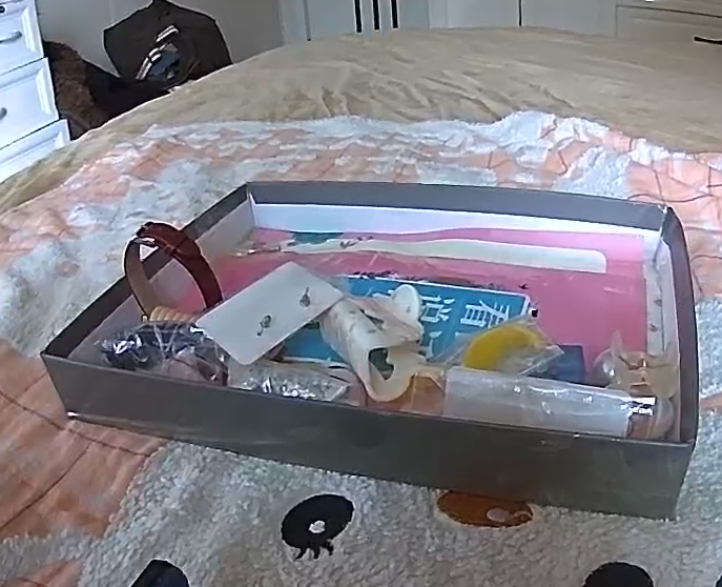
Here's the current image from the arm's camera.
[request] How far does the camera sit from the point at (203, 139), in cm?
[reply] 76.9
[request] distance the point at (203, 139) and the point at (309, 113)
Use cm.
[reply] 15.4
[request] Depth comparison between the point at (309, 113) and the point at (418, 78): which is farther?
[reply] point at (418, 78)
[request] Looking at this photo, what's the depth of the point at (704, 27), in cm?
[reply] 224.2
